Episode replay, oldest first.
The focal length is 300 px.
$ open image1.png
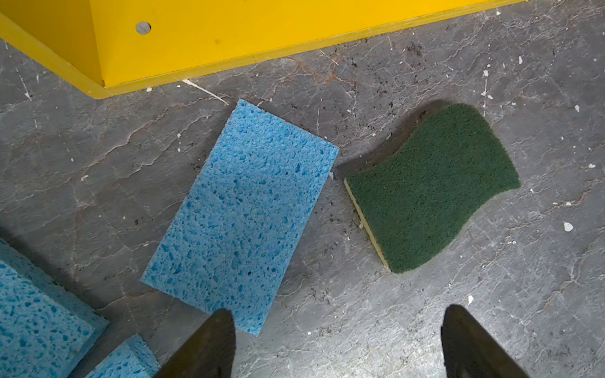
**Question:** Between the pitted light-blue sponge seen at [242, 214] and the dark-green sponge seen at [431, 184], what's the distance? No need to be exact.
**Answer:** About 12 centimeters.

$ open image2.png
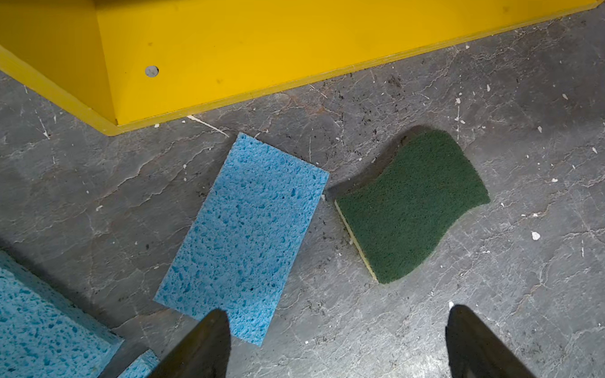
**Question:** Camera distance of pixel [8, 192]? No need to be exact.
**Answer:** About 24 centimeters.

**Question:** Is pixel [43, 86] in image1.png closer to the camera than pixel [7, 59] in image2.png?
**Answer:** No.

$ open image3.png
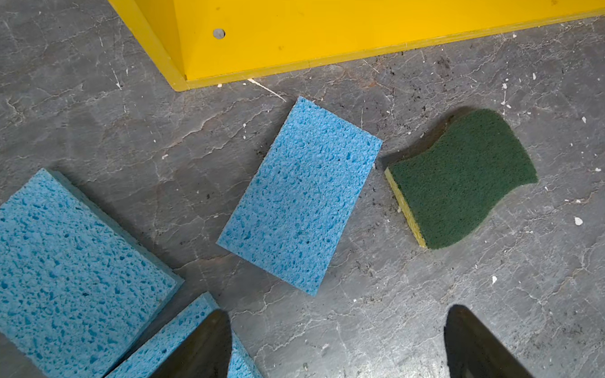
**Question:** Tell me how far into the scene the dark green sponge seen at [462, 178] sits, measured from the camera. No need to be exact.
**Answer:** About 22 centimeters.

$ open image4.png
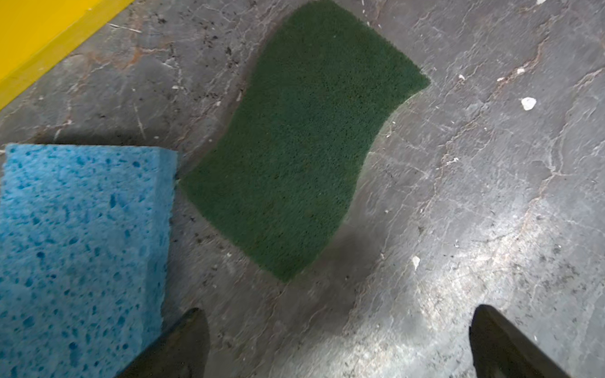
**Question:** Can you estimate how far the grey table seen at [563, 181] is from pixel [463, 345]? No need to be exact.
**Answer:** About 9 centimeters.

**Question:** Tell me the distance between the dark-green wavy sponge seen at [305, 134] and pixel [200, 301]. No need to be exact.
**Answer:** About 10 centimeters.

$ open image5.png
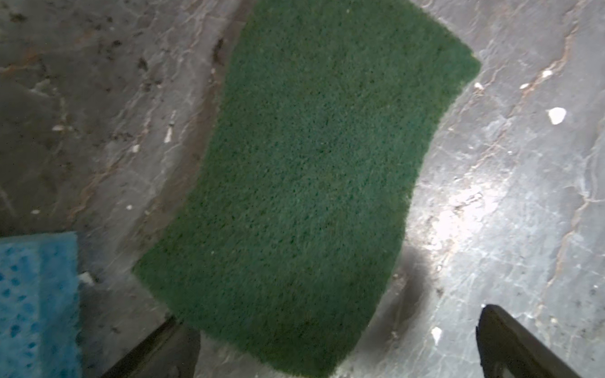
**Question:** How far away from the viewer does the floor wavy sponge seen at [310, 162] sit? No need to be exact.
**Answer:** About 11 centimeters.

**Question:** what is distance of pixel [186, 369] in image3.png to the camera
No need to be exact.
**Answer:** About 8 centimeters.

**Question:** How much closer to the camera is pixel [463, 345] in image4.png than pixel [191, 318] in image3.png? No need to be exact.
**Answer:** 7 centimeters.

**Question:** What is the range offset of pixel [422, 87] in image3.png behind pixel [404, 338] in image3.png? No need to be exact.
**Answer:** About 4 centimeters.

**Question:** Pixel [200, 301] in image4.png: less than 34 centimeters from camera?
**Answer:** Yes.

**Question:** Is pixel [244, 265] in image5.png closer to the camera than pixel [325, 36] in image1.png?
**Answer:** Yes.

